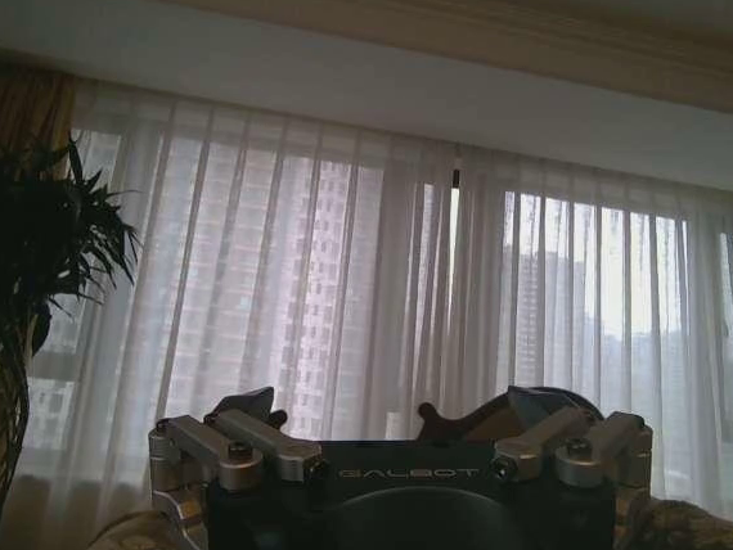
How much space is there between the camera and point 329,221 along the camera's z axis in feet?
8.644

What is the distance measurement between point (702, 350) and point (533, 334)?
1047mm

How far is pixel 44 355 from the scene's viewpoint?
230.0 centimetres

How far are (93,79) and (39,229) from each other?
1214 mm

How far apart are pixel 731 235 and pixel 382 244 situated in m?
2.165

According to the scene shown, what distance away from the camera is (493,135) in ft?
8.381

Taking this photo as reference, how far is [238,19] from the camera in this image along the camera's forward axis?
183.0 centimetres

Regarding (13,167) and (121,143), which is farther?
(121,143)

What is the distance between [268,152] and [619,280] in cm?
207.8

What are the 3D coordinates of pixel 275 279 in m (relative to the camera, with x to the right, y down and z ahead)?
(-0.452, 0.022, 2.528)

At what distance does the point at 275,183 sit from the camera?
2.620m

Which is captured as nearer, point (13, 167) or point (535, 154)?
point (13, 167)

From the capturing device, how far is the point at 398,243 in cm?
268.3

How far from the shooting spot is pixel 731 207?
3091 millimetres

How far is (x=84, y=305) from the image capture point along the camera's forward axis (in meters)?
2.365

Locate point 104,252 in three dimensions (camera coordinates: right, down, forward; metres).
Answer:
(-1.094, -0.094, 2.108)

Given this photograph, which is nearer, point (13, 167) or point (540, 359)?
point (13, 167)

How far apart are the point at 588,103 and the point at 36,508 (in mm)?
2947

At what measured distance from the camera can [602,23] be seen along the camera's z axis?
1.984 meters

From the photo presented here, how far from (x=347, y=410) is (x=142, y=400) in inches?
37.68

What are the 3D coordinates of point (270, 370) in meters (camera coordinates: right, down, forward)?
(-0.462, 0.461, 2.438)
